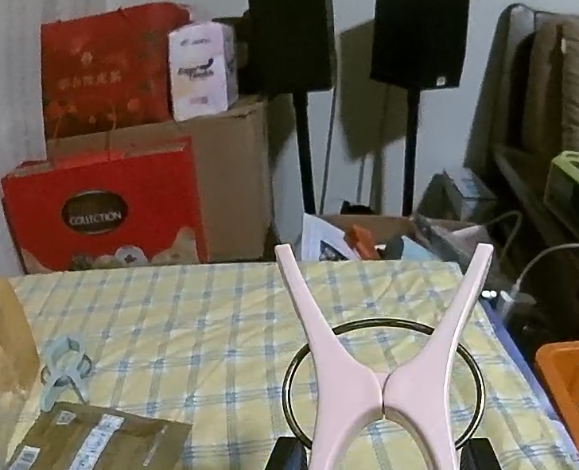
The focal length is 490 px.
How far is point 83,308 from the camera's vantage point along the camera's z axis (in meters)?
0.444

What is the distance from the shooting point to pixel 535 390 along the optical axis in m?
0.324

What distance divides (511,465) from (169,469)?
8.06 inches

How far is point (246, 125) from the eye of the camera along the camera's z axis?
2.593 feet

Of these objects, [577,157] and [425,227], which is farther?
[425,227]

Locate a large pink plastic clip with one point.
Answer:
[385, 417]

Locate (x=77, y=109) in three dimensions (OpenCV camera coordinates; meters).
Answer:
(-0.368, -0.226, 0.775)

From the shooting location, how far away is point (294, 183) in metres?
1.209

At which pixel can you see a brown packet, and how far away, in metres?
[91,459], 0.270 metres

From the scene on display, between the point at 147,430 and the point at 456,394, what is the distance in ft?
0.691

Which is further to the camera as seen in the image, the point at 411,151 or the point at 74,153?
the point at 411,151

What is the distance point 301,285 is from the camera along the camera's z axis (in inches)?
5.44

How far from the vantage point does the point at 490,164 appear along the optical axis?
1081 millimetres

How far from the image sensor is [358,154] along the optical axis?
1.204m

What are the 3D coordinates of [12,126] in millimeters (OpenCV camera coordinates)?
(-470, -200, 722)

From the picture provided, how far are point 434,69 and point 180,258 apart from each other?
0.614m

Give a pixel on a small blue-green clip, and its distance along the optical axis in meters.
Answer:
[66,368], 0.347 meters

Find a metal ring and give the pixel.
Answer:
(479, 387)

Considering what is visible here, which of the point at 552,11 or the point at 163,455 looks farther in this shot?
the point at 552,11

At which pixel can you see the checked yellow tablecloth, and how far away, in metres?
(195, 323), 0.407 metres

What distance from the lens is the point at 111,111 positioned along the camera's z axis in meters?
0.781

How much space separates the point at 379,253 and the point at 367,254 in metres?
0.020
